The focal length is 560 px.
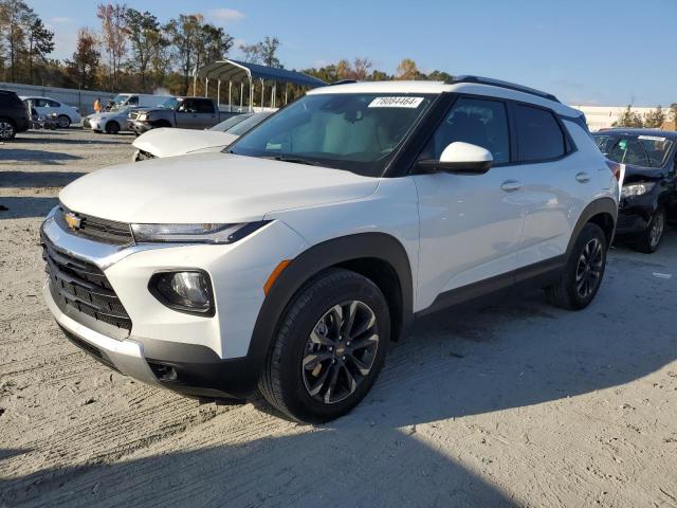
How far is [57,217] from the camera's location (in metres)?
3.06

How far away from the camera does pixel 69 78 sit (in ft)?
178

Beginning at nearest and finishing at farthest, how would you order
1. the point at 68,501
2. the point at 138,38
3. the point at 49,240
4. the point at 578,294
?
the point at 68,501 → the point at 49,240 → the point at 578,294 → the point at 138,38

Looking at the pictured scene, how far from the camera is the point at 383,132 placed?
11.3 feet

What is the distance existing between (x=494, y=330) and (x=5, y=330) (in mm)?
3677

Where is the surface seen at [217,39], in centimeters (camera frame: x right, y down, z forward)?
(-1280, -2264, 5953)

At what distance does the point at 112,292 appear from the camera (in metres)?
2.51

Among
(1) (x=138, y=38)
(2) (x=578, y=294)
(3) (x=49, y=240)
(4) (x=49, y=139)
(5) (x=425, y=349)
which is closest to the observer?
(3) (x=49, y=240)

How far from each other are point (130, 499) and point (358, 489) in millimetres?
991

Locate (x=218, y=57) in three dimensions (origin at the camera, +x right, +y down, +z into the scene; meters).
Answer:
(-12.96, -21.18, 60.81)

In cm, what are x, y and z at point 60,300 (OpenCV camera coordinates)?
(-143, 24, 291)

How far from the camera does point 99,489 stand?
247 cm

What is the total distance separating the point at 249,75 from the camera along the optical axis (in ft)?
89.5

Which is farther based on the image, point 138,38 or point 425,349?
point 138,38

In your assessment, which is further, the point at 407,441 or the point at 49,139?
the point at 49,139

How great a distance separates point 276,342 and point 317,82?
28166 millimetres

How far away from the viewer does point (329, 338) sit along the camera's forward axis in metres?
2.92

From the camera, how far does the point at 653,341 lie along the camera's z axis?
4566 mm

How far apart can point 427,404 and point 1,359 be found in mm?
2679

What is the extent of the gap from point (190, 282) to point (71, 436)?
45.0 inches

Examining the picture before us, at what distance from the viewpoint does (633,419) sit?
10.9ft

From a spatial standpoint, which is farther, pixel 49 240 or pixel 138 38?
pixel 138 38

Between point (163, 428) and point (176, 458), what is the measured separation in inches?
11.2
